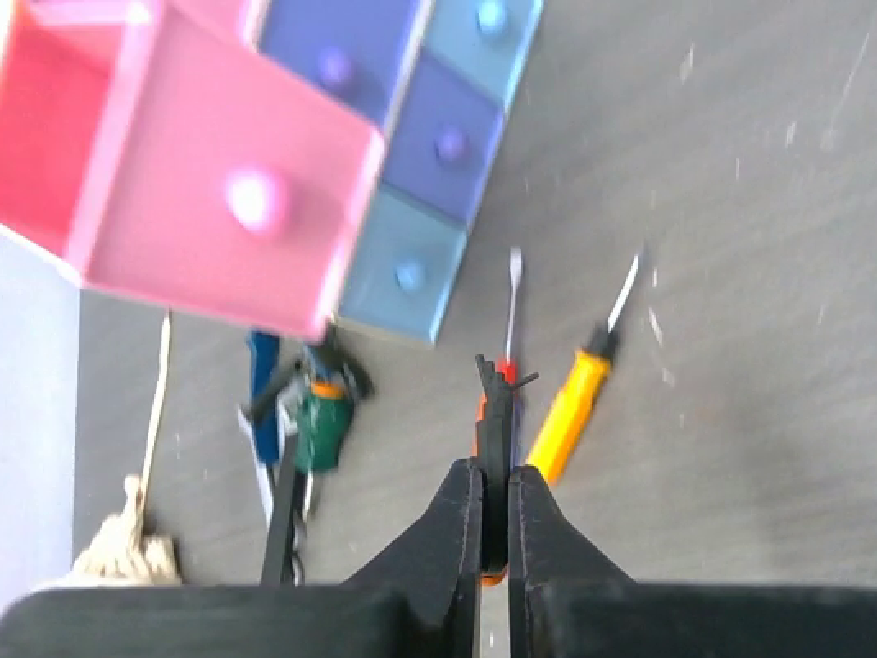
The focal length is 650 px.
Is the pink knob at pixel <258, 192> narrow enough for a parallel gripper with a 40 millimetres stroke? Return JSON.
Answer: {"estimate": true}
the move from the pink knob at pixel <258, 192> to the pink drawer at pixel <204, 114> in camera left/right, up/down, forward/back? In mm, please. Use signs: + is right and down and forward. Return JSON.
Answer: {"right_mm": -9, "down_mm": -16, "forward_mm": -14}
